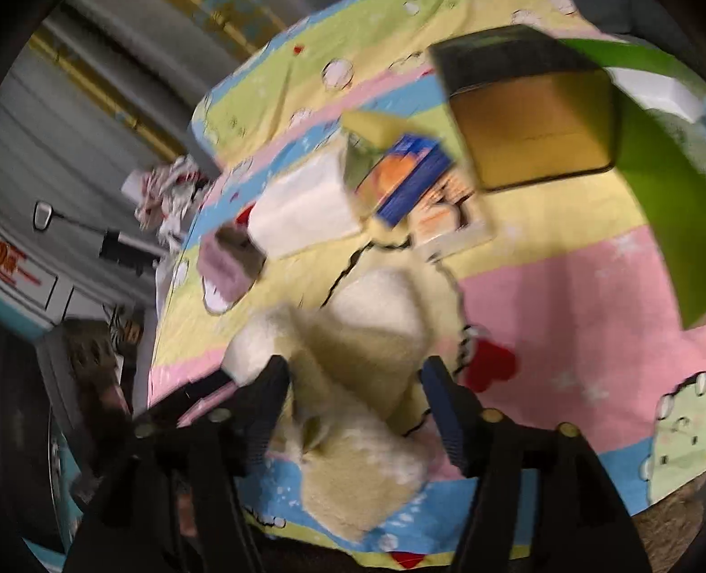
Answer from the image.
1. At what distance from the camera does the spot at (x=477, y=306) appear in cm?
15.7 centimetres
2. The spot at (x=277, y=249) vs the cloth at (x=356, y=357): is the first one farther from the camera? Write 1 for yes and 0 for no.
1
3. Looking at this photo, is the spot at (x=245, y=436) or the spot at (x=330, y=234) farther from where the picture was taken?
the spot at (x=330, y=234)
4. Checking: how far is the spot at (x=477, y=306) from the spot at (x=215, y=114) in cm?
70.9 centimetres
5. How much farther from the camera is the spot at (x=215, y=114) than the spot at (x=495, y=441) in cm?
46.6 centimetres
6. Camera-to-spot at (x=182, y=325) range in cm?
37.7 centimetres
